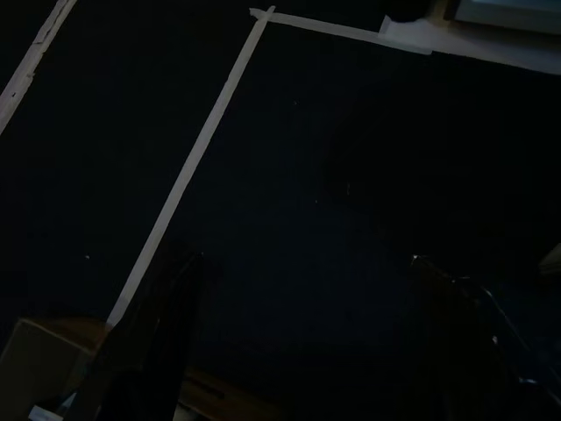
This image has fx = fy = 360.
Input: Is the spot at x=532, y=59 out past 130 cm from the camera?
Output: No
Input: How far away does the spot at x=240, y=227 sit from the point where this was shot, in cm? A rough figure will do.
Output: 71 cm
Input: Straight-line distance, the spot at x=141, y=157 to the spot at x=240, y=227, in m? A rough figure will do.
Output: 0.29 m
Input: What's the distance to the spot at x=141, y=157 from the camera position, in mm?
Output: 804 mm
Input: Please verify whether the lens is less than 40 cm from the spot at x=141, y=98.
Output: No
